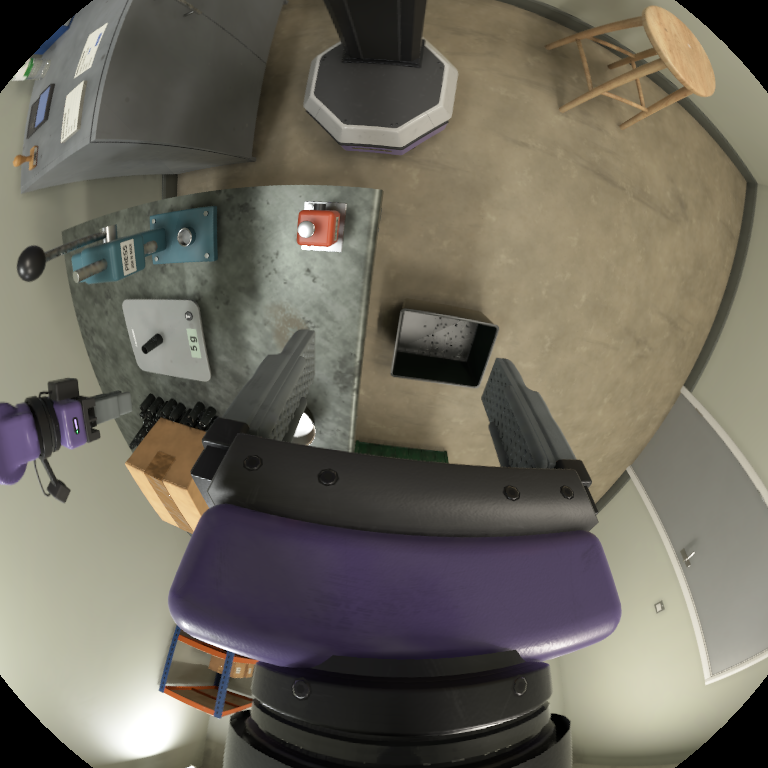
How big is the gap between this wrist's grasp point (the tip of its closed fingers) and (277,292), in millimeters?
343

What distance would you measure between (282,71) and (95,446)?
1693 mm

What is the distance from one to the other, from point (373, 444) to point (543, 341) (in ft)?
3.623

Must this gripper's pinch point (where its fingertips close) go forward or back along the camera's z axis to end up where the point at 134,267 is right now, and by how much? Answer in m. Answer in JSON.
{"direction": "forward", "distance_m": 0.083}

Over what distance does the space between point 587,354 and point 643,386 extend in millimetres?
645

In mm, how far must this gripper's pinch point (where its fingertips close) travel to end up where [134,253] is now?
347

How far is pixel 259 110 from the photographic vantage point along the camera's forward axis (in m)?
0.737

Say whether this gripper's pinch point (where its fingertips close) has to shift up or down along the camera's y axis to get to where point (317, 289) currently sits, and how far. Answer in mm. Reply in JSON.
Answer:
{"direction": "up", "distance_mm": 132}

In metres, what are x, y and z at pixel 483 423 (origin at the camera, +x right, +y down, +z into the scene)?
(0.569, 0.226, 1.586)

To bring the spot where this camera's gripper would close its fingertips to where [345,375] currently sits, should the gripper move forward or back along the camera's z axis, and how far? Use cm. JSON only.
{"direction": "forward", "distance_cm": 34.3}

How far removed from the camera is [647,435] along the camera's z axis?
1.621 metres

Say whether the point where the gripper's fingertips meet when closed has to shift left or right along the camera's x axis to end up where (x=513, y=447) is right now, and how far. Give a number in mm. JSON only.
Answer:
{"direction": "right", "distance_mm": 44}

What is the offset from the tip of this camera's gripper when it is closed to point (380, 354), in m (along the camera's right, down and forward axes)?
(-0.027, -0.130, 1.221)

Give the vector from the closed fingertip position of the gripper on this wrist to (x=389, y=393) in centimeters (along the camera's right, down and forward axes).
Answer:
(1.8, 5.9, 134.6)

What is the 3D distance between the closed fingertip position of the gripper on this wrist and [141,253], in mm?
352

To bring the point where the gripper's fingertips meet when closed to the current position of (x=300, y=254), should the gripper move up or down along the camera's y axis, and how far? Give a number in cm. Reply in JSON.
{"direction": "up", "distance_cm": 17.9}

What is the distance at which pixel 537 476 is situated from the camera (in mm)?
67

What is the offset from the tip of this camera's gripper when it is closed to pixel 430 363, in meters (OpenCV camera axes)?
(0.201, -0.084, 1.155)

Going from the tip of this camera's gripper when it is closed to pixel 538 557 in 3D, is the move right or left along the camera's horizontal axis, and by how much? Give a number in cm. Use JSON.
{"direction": "right", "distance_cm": 2.1}

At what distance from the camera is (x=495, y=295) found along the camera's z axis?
117.6 centimetres
